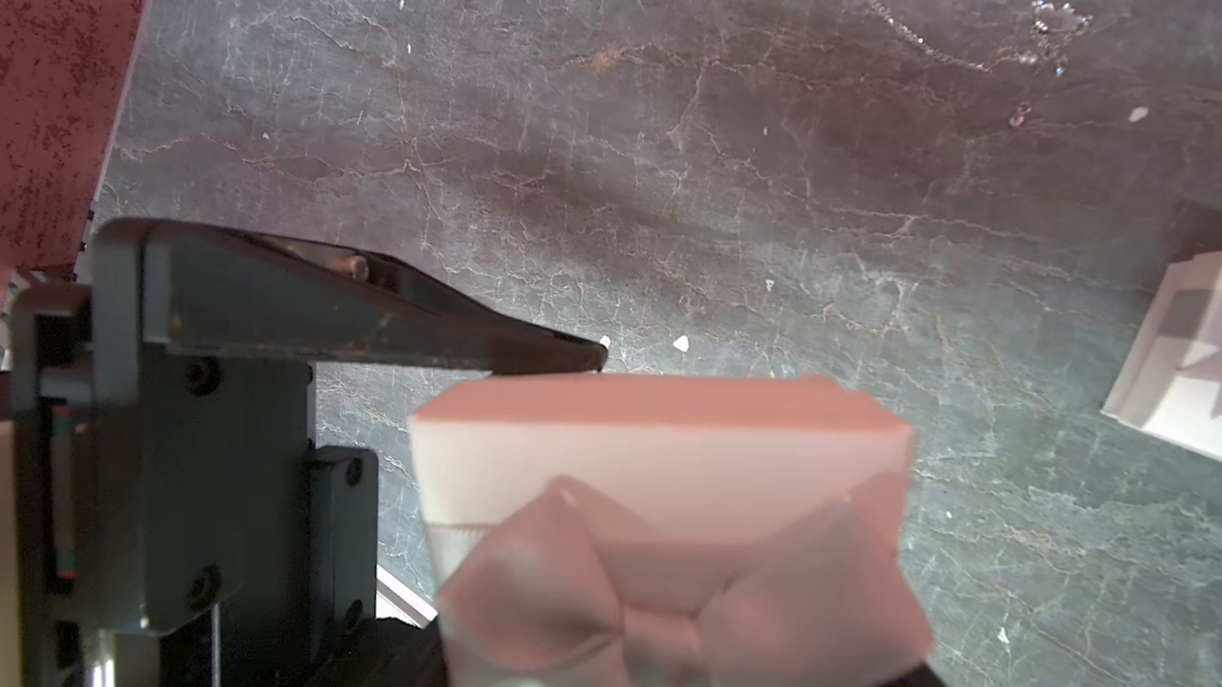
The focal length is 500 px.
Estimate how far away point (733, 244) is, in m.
0.29
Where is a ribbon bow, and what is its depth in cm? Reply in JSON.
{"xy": [785, 625], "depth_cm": 6.6}
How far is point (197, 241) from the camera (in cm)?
8.5
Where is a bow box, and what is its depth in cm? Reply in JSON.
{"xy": [677, 603], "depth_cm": 7.1}
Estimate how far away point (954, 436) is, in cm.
25.9
